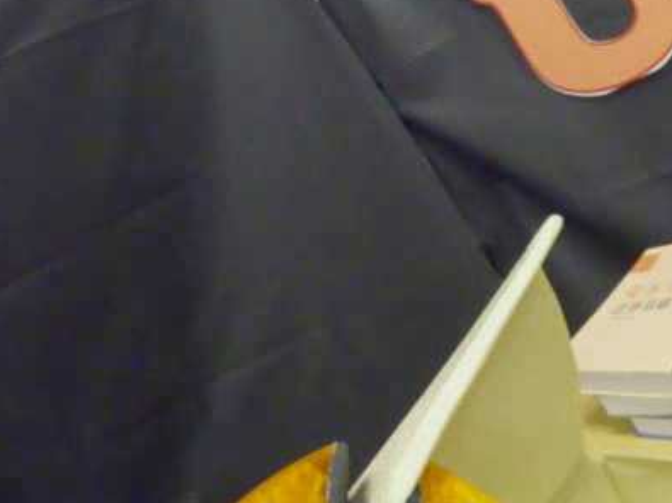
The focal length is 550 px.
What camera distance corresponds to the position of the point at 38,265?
0.864 metres

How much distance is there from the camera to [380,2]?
972 millimetres

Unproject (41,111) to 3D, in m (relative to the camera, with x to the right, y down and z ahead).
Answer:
(-0.552, -0.278, 0.877)

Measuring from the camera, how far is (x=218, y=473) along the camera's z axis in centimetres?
93.5

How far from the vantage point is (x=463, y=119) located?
97.7 cm

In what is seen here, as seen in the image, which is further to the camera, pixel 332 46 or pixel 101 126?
pixel 332 46

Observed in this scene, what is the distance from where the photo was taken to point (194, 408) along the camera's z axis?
93.9cm

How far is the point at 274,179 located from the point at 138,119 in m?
0.289

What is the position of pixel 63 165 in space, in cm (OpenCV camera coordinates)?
(-49.4, -16.3, 89.0)

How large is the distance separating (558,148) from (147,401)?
0.883 metres

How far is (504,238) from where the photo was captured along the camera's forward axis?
106.2cm

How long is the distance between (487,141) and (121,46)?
28.95 inches

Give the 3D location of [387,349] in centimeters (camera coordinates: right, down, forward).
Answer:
(9.3, 21.3, 102.1)

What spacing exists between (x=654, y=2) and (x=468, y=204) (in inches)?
23.45

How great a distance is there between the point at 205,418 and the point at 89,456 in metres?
0.244

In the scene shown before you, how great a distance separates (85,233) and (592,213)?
87.8 cm

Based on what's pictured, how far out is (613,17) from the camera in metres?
0.669

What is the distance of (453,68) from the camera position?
949 mm

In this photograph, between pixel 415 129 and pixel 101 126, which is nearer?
pixel 101 126

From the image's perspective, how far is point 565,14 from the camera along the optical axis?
2.381 ft
